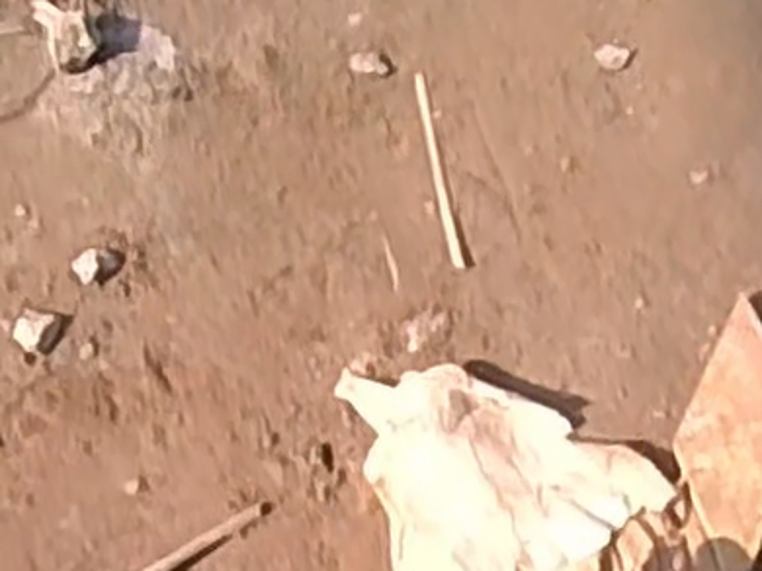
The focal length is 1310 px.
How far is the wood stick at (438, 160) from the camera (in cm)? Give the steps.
Edges: (415, 72), (460, 270)
Physical span ≈ 9.5 cm
Span in pixels = √((460 − 415)² + (270 − 72)²) = 203 px
Distance from the camera = focal length × physical span ÷ span in pixels = 1310 × 9.5 ÷ 203 = 61.3 cm
